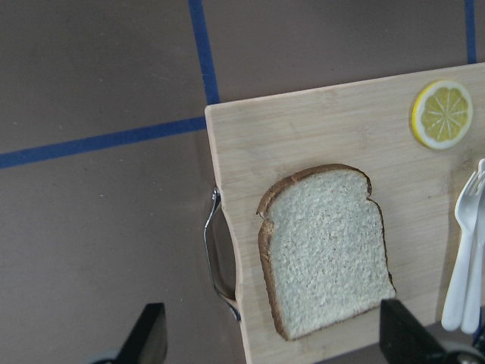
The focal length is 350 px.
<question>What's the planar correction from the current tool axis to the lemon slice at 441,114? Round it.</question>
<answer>The move is 15 cm right and 10 cm up.</answer>
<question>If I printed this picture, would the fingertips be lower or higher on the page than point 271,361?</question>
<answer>The fingertips are higher in the picture.</answer>
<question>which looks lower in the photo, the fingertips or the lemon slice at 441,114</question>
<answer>In the photo, the fingertips appear lower than the lemon slice at 441,114.</answer>
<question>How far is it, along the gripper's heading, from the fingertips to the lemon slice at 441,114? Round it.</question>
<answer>15 cm ahead.</answer>
